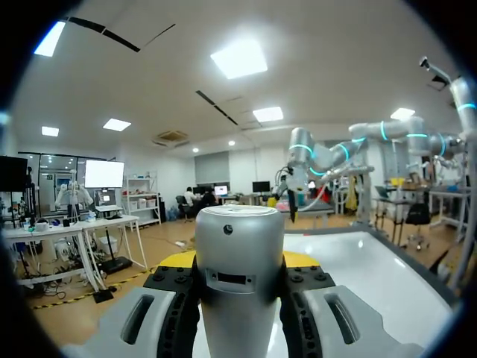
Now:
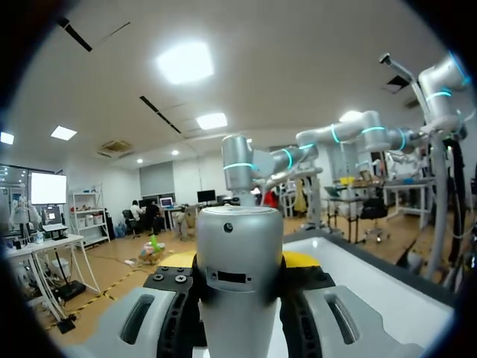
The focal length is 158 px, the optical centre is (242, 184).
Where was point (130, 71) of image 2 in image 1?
[184, 68]
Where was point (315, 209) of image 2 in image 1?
[365, 208]
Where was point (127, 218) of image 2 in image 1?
[181, 203]
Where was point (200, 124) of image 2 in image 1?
[256, 116]
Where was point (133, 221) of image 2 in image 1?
[187, 206]
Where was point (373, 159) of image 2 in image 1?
[422, 161]
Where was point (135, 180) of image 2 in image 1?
[190, 168]
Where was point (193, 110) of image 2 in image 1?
[249, 103]
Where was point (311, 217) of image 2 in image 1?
[360, 216]
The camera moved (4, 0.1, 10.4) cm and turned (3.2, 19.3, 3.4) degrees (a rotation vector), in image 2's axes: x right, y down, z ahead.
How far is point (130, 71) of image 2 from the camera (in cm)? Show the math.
Match in image 1: (184, 68)
Lens distortion: too large to triangulate
Estimated depth ≈ 121.8 cm
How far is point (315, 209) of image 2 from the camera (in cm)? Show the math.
Match in image 1: (365, 208)
Lens distortion: too large to triangulate
Estimated depth ≈ 221.6 cm
